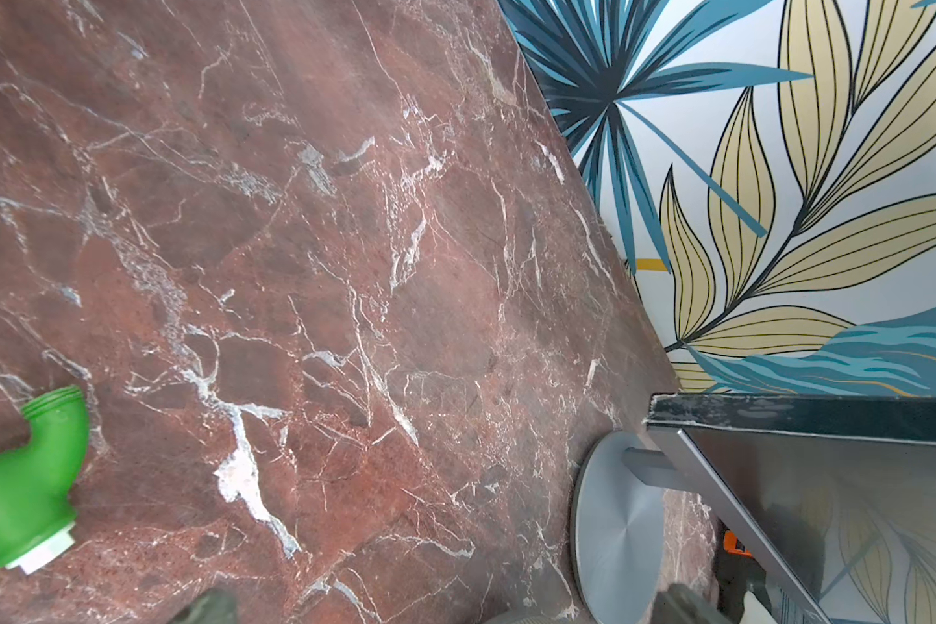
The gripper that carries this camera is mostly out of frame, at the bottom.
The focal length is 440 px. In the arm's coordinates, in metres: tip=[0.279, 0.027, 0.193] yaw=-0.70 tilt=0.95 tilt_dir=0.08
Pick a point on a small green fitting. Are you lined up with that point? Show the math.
Small green fitting: pixel (0, 508)
Spot straight below the gripper: (195, 501)
Gap right in the image ≈ -0.070 m
Gap up in the image ≈ 0.008 m
Image right, in the arm's axes = (cos(yaw), sin(yaw)) = (cos(-0.70), sin(-0.70)) = (0.765, -0.644)
Image up, in the arm's axes = (-sin(yaw), cos(yaw)) = (0.644, 0.765)
Move = gap right × image right + gap up × image up = -0.070 × (0.765, -0.644) + 0.008 × (0.644, 0.765) = (-0.048, 0.051) m
New position = tip + move = (0.279, 0.027) + (-0.048, 0.051) = (0.231, 0.078) m
Length of the move = √((-0.048)² + 0.051²) = 0.070 m
Lined up (within 0.02 m)? 0.070 ≥ 0.02, so no
